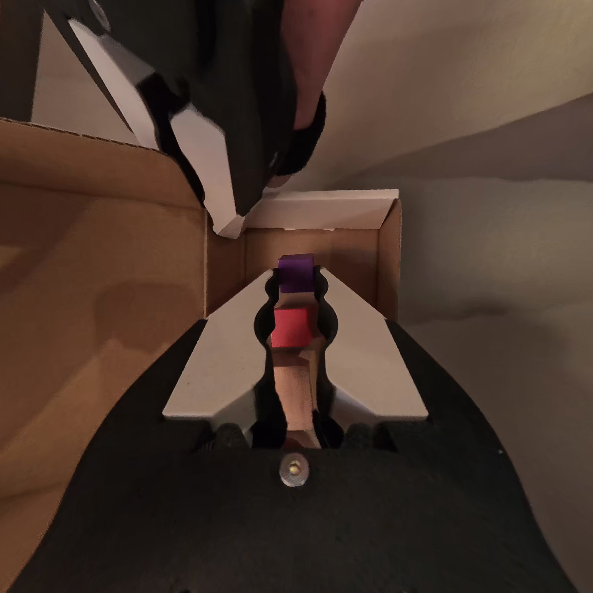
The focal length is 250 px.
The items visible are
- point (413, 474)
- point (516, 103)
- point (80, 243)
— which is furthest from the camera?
point (516, 103)

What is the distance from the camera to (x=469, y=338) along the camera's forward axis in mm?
171

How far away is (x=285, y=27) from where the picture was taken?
0.064 metres

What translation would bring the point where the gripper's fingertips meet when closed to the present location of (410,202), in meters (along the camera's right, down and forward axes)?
(0.079, -0.050, 0.022)

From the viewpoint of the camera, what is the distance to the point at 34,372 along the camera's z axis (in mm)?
115

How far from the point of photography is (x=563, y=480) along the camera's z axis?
166 millimetres

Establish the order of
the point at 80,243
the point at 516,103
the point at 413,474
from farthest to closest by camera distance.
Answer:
the point at 516,103 > the point at 80,243 > the point at 413,474

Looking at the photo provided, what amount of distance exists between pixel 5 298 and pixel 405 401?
166 millimetres

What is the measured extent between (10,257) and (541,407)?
31.0 centimetres

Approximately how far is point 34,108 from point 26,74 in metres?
0.030

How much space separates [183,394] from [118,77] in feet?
0.345

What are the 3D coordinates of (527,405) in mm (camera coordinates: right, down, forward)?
(155, 73, 168)

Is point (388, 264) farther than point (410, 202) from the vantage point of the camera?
No

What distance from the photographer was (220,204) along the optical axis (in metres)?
0.109

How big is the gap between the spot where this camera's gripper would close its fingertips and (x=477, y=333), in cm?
13.2

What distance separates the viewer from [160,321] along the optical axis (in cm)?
13.7

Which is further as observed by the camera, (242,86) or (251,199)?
(251,199)

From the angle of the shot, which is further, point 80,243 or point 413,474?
point 80,243

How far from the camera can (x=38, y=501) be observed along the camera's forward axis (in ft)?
0.379

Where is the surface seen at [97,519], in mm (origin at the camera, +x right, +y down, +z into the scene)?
(-36, 41, 45)

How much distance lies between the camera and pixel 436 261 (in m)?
0.172

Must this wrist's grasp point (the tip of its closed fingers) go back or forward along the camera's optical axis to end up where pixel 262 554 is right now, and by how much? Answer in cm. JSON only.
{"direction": "back", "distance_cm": 11.2}

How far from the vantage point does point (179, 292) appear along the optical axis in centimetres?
14.0

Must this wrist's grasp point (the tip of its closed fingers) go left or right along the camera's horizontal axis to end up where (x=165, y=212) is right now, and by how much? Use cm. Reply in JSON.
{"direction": "left", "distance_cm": 7.1}

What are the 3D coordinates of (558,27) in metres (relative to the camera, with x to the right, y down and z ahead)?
(0.163, -0.167, 0.154)

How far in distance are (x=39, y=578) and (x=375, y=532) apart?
0.054 m

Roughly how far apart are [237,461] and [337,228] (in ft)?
0.518
